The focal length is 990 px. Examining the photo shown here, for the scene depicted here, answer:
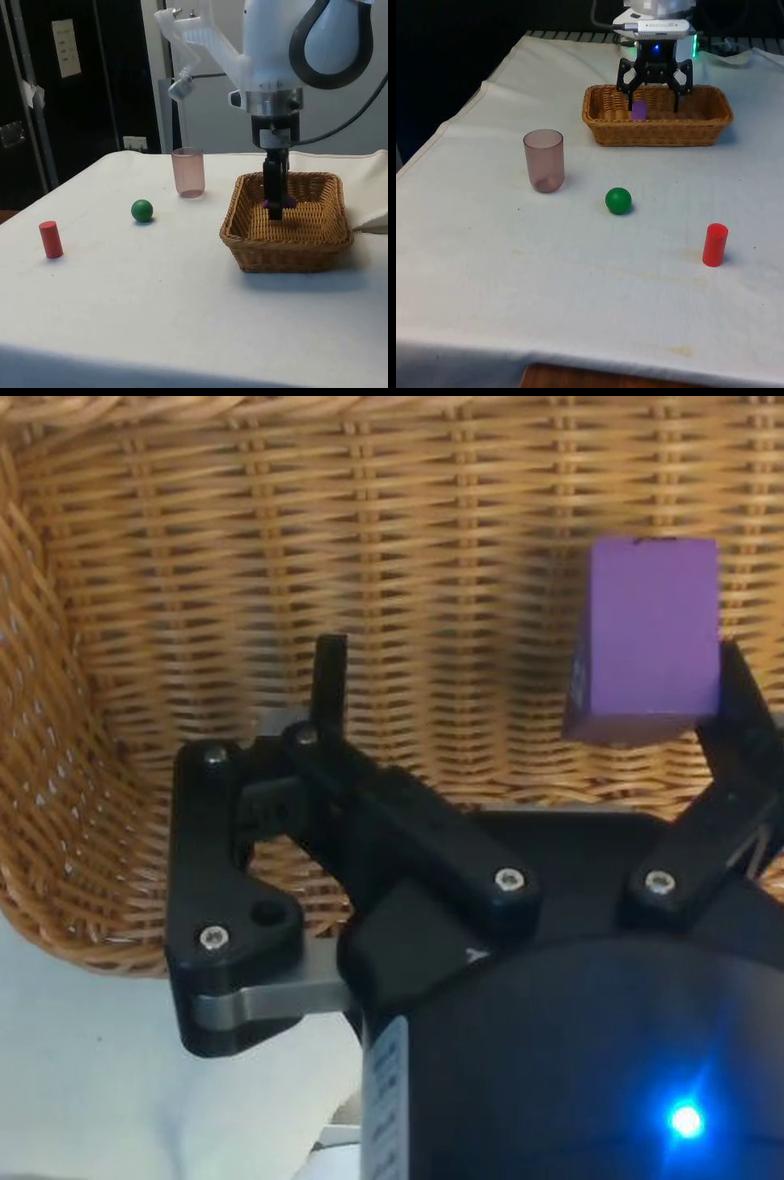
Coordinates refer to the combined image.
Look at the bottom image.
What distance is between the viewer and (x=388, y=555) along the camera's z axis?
0.877ft

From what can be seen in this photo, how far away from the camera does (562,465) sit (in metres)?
0.252

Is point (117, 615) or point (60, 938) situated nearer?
point (117, 615)

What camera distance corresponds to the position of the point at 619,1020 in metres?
0.110

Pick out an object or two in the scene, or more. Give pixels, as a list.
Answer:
- purple block [649,642]

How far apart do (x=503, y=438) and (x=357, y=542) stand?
0.045 m

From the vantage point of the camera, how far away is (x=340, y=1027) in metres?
0.419

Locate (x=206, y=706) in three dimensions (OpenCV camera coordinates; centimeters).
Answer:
(-5.6, -2.5, 29.8)

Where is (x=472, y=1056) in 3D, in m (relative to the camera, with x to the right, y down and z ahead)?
(0.009, 0.030, 0.110)

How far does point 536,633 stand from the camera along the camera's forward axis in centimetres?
28.3

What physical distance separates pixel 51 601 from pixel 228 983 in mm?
166

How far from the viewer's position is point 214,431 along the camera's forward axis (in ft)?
0.804

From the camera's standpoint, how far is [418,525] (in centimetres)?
26.2

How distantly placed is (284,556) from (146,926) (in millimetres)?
123

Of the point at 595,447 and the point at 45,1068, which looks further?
the point at 45,1068

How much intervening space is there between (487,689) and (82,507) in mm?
122

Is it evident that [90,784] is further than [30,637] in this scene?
Yes

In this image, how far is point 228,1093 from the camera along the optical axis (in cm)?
44.6
